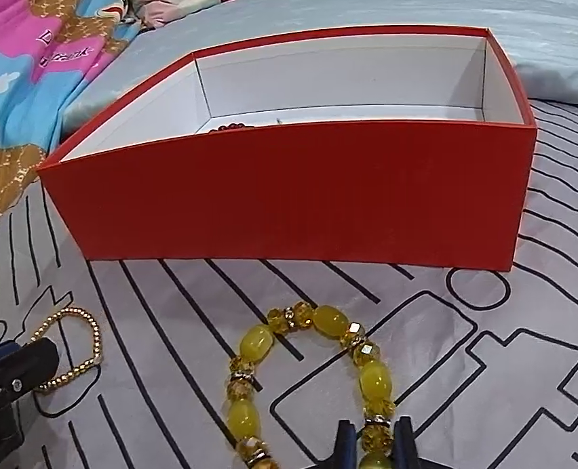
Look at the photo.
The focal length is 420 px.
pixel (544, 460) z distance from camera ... 9 centimeters
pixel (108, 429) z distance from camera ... 14 centimeters
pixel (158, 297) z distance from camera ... 19 centimeters
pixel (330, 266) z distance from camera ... 18 centimeters
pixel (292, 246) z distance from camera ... 18 centimeters
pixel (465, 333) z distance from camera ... 14 centimeters
